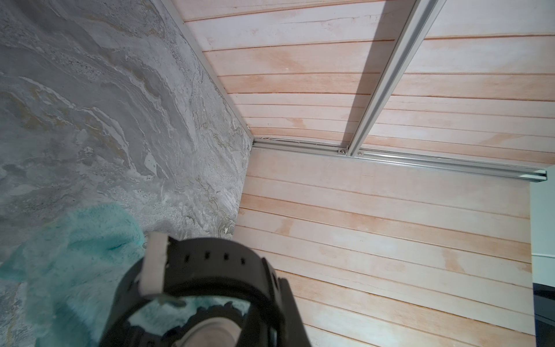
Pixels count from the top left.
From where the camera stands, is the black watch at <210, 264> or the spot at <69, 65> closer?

black watch at <210, 264>

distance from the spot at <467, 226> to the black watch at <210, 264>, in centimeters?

85.4

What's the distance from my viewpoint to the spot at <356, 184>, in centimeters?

70.1

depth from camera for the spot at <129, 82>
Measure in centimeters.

25.2

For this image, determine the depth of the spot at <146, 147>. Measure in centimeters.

28.9

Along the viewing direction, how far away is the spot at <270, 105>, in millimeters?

562

